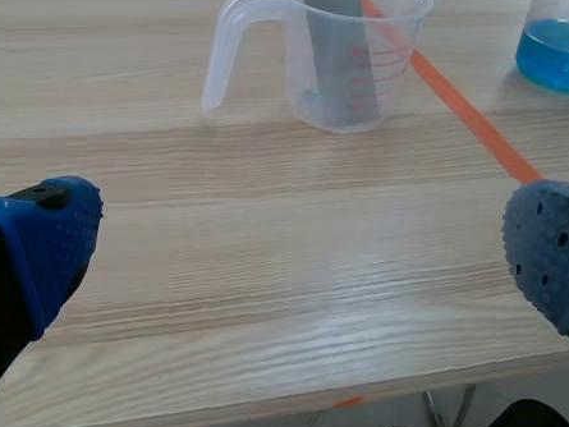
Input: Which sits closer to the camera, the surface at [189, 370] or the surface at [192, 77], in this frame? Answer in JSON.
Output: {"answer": "surface at [189, 370]"}
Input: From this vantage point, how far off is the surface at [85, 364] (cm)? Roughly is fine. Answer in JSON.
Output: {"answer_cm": 21}
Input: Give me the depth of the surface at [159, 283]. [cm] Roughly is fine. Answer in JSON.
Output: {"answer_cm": 24}
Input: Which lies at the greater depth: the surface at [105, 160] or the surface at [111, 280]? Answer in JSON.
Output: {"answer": "surface at [105, 160]"}
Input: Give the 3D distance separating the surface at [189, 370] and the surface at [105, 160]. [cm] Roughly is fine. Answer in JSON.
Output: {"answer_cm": 16}
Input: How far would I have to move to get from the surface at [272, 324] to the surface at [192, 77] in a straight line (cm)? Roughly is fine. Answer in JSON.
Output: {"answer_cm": 25}
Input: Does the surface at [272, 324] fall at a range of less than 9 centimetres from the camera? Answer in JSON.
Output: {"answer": false}
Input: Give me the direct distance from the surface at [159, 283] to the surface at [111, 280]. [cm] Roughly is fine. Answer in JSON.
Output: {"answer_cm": 2}
